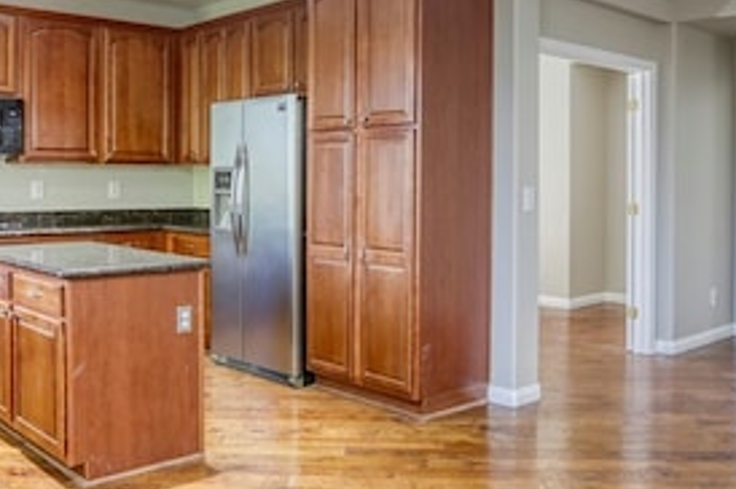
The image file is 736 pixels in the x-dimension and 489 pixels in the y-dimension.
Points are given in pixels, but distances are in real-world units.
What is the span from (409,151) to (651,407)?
6.43 ft

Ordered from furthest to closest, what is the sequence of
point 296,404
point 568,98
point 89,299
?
point 568,98 > point 296,404 > point 89,299

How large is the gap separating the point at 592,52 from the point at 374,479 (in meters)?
3.17

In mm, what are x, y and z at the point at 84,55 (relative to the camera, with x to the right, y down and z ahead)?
(-2125, -1426, 5925)

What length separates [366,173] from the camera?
4433 millimetres

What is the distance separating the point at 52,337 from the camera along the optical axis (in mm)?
3296

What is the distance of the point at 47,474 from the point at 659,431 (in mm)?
2869

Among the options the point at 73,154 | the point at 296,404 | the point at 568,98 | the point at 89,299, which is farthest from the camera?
the point at 568,98

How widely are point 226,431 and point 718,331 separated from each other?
4.22 m

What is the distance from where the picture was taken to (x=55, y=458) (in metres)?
3.39

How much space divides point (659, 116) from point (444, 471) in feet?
11.5

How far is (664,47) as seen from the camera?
231 inches

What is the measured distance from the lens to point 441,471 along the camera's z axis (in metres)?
3.53

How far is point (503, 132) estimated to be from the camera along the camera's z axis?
453cm

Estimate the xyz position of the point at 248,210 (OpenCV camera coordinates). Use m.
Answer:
(-0.75, -0.22, 5.05)

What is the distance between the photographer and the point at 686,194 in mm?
6036

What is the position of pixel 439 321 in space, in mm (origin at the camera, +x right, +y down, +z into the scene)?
(369, 390, 4324)

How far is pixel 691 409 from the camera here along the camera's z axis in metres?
4.56

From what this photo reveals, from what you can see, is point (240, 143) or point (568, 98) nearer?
point (240, 143)

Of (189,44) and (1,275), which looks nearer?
(1,275)

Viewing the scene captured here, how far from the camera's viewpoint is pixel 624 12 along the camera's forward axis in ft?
17.8

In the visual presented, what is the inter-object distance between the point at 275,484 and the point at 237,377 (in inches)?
72.2

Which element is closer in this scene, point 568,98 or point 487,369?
point 487,369
